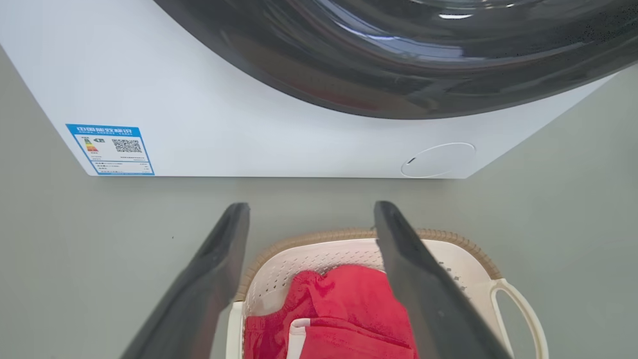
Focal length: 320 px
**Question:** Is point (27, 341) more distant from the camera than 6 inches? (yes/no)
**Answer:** Yes.

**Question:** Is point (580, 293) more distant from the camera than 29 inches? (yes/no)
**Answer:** No.

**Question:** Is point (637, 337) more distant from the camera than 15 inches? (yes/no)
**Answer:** Yes.

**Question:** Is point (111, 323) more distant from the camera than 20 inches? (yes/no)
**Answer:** No.

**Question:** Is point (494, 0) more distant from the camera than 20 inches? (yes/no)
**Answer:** No.

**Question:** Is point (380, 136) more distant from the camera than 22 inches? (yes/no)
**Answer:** No.

